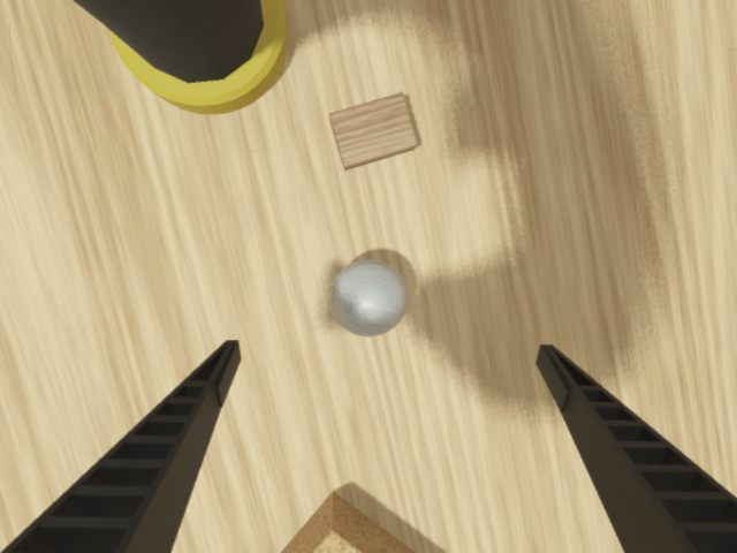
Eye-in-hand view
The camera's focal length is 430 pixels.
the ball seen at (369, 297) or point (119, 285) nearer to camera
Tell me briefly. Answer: Looks like the ball seen at (369, 297).
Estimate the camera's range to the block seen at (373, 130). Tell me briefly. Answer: About 9.1 inches from the camera.
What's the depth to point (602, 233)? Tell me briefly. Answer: About 10.3 inches.
